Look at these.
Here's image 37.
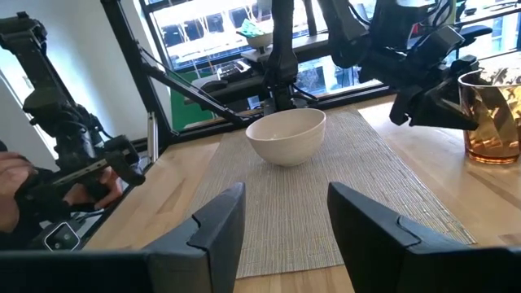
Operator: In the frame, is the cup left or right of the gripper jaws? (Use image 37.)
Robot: right
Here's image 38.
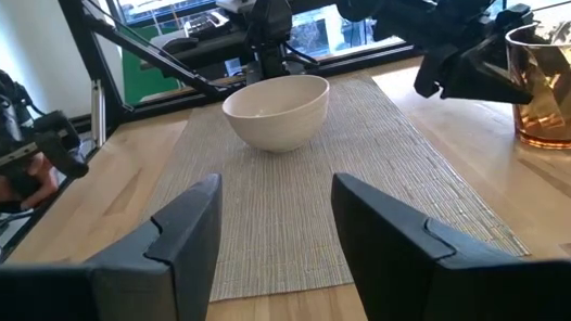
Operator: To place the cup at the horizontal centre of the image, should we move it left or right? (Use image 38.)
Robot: left
